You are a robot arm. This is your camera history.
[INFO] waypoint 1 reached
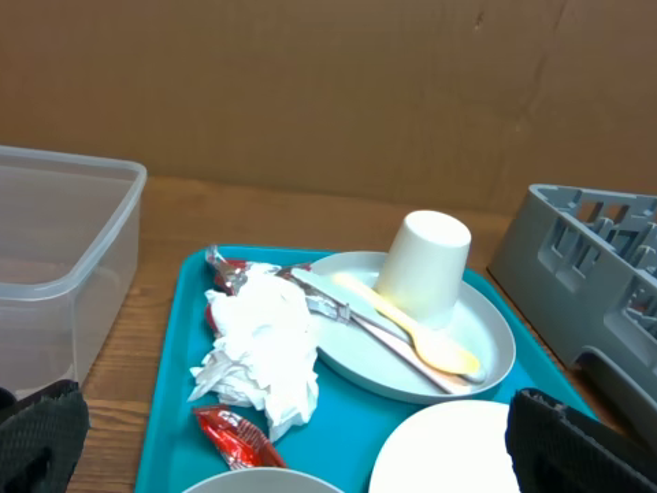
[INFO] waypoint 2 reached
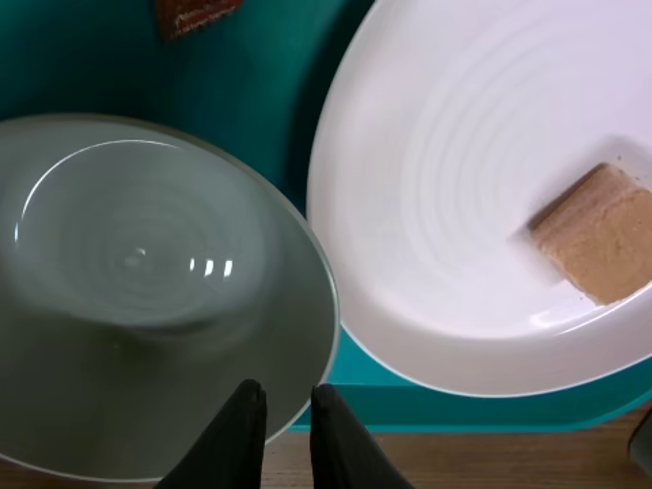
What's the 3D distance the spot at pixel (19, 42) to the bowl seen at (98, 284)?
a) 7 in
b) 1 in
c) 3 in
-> c
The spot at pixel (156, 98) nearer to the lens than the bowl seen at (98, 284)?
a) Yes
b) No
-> a
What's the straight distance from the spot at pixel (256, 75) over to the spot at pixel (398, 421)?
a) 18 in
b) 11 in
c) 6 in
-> c
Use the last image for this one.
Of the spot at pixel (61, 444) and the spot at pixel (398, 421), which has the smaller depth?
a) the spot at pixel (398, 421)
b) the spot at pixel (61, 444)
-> b
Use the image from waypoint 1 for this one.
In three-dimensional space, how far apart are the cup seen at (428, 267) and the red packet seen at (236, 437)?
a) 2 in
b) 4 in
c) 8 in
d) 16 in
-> c
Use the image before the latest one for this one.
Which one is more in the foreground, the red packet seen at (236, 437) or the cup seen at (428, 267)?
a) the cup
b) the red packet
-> b
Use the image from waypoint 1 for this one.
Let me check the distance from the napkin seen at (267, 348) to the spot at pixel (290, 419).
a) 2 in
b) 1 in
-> a
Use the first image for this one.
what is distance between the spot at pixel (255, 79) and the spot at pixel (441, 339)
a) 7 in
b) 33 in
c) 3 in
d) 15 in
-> d
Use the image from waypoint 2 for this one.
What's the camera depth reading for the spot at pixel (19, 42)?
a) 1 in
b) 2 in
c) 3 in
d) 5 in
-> d
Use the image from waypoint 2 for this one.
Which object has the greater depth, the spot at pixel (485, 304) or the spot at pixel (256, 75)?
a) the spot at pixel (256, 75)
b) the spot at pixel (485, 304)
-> b
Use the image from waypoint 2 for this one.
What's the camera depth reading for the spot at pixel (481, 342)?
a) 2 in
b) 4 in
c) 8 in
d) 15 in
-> c
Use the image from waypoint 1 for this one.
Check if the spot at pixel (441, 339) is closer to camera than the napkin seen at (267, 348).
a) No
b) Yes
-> a
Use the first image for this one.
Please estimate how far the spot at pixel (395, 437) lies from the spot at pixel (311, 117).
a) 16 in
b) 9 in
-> a
